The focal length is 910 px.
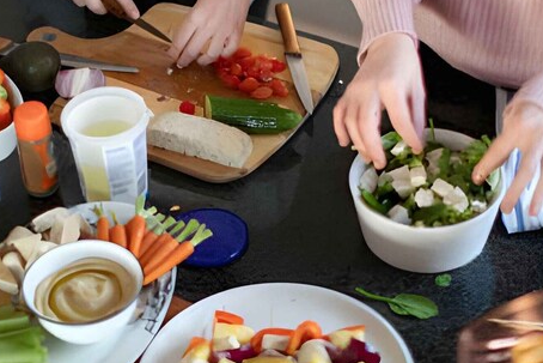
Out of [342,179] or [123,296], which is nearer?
[123,296]

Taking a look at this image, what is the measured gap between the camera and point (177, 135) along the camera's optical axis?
134cm

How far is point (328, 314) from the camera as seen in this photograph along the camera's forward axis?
1.11 meters

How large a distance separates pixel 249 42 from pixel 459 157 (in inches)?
20.4

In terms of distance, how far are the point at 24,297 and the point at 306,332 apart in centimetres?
32

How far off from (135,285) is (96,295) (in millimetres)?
47

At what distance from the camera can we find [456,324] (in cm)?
112

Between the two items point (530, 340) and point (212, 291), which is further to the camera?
point (212, 291)

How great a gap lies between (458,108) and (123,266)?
63cm

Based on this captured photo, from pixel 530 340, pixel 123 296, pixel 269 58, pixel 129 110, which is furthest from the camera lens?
pixel 269 58

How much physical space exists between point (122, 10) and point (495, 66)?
0.64 metres

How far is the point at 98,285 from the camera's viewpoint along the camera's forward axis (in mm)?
1066

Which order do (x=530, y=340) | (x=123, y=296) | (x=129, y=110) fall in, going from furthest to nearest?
(x=129, y=110)
(x=123, y=296)
(x=530, y=340)

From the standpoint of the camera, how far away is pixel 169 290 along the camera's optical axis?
1.13 meters

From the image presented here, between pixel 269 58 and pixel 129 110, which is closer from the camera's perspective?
pixel 129 110

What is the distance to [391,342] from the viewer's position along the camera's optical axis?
1.07 meters

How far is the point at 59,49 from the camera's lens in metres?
1.57

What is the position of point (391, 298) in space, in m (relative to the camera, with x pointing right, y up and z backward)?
(0.15, -0.15, -1.15)

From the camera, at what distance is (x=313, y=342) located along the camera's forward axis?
102 cm

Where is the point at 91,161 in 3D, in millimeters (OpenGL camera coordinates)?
(-243, 27, -1225)

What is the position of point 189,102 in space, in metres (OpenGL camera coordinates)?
(-0.13, 0.13, -1.46)

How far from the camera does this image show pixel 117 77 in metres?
1.51

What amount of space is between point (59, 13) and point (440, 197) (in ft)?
2.84
